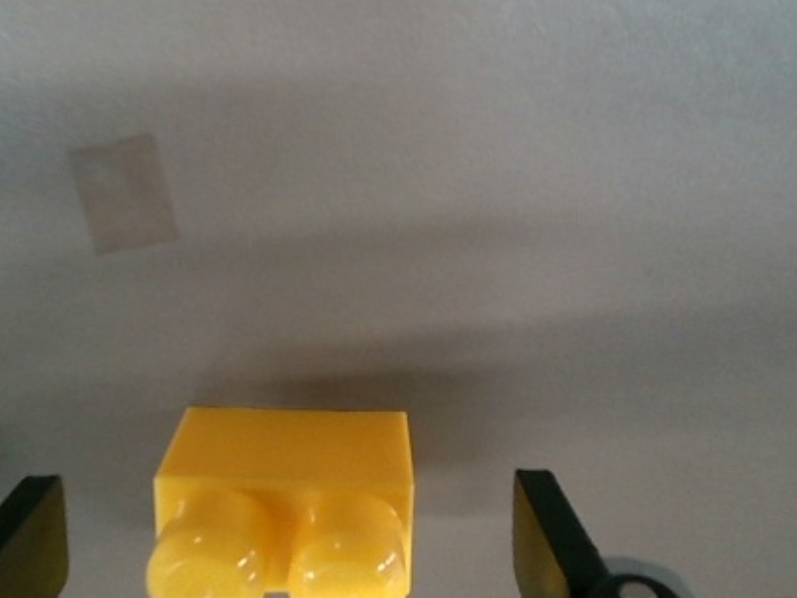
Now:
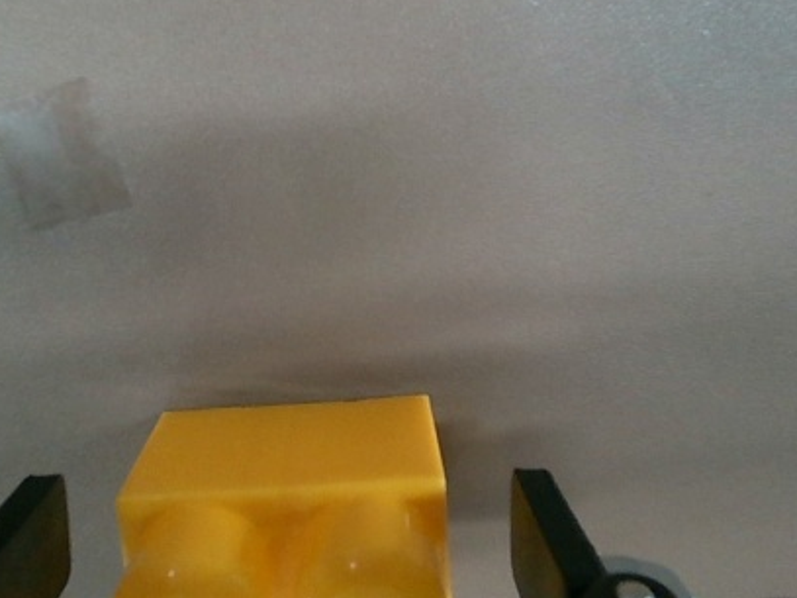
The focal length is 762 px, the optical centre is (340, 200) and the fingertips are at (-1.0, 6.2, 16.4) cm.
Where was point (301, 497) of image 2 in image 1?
[299, 489]
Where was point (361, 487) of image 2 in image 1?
[347, 485]
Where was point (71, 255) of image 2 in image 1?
[126, 275]
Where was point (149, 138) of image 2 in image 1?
[199, 186]
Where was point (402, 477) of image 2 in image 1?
[380, 480]
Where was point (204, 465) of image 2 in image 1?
[223, 456]
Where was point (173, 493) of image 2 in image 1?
[197, 476]
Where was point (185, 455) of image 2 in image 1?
[207, 445]
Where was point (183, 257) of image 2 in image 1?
[217, 284]
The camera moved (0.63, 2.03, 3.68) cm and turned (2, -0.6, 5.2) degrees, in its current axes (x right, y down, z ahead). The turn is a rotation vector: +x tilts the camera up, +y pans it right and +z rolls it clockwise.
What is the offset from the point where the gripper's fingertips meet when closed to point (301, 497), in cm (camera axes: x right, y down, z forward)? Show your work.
Same point in image 1: (299, 489)
Lens distortion: small
With the camera's turn undone = (299, 489) rotated by (-2, 0.6, -5.2) degrees = (334, 522)
Parallax in x = 334 − 301 = 33 px
Pixels from centre = 334 − 340 = -6 px
Depth = (focal length × move right − pixels from centre × move ahead) ÷ parallax = (762 × 0.63 − (-6) × 3.68) ÷ 33 = (480.06 − (-22.08)) ÷ 33 = 502.14 ÷ 33 = 15.2 cm
Right of the camera = (x − centre x) × depth ÷ focal length = (301 − 340) × 15.2 ÷ 762 = -0.8 cm
Down from the camera = (y − centre y) × depth ÷ focal length = (497 − 200) × 15.2 ÷ 762 = 5.9 cm
Offset = (right, down, depth) − fingertips = (-0.8, 5.9, 15.2) − (-1.0, 6.2, 16.4) = (0.2, -0.3, -1.2) cm
Between the fingers? yes
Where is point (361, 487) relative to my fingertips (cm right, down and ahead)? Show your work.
Same point in image 1: (347, 485)
Lens distortion: small
With the camera's turn undone = (347, 485) rotated by (-2, 0.6, -5.2) degrees = (383, 514)
Parallax in y = 514 − 487 = 27 px
Pixels from centre = 514 − 200 = 314 px
Depth = (focal length × move down − pixels from centre × move ahead) ÷ parallax = (762 × 2.03 − 314 × 3.68) ÷ 27 = (1546.86 − 1155.52) ÷ 27 = 391.34 ÷ 27 = 14.5 cm
Right of the camera = (x − centre x) × depth ÷ focal length = (361 − 340) × 14.5 ÷ 762 = 0.4 cm
Down from the camera = (y − centre y) × depth ÷ focal length = (487 − 200) × 14.5 ÷ 762 = 5.5 cm
Offset = (right, down, depth) − fingertips = (0.4, 5.5, 14.5) − (-1.0, 6.2, 16.4) = (1.4, -0.7, -1.9) cm
Between the fingers? yes
